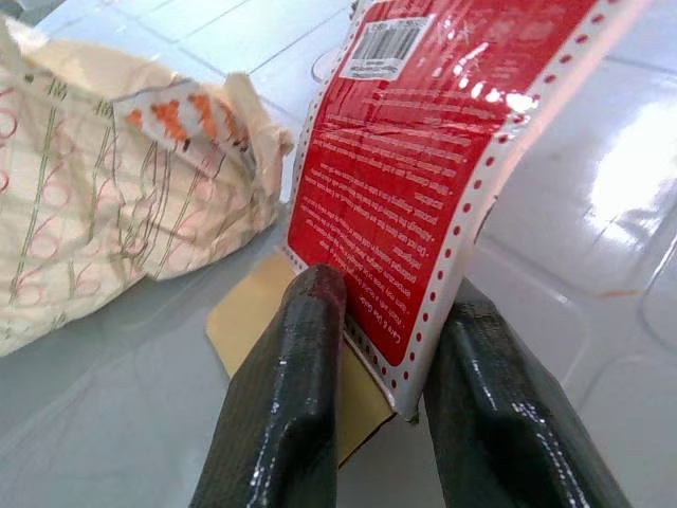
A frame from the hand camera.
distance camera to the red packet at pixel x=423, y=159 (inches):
3.1
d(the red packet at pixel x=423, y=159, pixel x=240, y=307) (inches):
2.9
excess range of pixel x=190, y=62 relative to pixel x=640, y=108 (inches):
5.0
